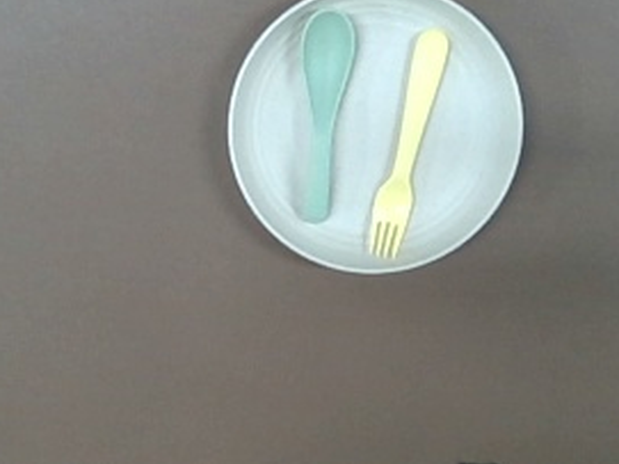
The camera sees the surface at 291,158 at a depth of 628mm.
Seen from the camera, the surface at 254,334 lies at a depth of 658mm.
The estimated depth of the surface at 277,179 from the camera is 630mm.
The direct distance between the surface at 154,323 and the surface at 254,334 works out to 75mm.
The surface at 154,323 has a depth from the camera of 654mm.
